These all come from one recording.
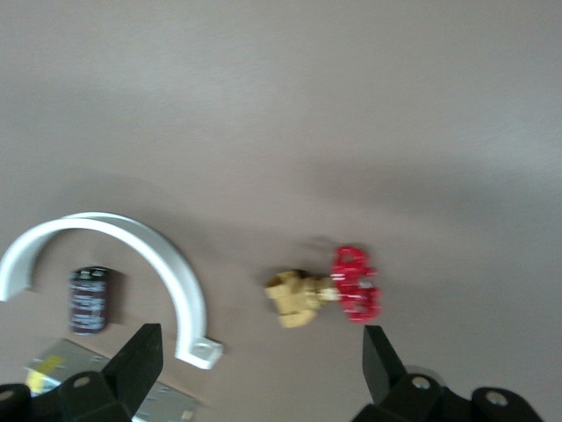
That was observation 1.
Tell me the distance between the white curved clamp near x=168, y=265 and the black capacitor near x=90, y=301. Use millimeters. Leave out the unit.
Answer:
70
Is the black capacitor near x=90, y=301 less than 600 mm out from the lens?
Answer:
Yep.
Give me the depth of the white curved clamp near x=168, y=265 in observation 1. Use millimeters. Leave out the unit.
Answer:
243
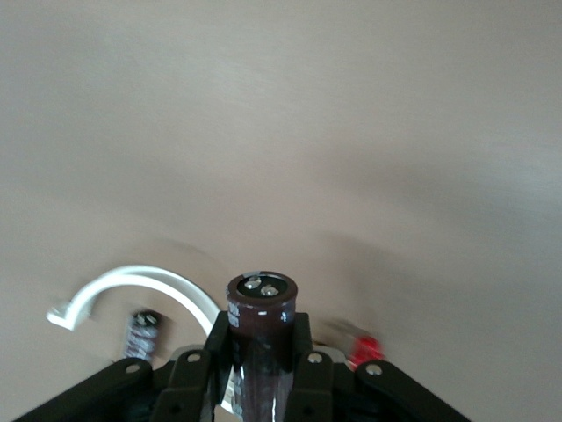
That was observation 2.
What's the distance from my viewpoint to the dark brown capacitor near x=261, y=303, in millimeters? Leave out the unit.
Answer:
130
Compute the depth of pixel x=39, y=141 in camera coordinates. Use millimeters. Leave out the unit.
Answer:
304
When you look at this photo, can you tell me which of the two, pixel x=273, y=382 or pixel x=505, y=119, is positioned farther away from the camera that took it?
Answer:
pixel x=505, y=119
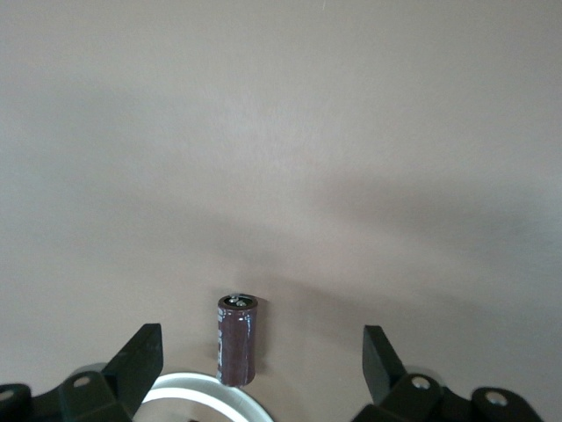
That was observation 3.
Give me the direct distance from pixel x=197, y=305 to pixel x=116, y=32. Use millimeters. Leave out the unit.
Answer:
226
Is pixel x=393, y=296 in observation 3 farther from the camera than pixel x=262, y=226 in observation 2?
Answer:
Nope.
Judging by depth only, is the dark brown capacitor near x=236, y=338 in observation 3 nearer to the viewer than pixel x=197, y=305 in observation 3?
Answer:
Yep.
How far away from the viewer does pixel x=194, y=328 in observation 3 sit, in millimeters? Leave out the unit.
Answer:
282
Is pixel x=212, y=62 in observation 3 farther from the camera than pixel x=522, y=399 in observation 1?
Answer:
Yep.
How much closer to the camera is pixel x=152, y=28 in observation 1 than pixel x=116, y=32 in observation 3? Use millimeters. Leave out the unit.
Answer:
39
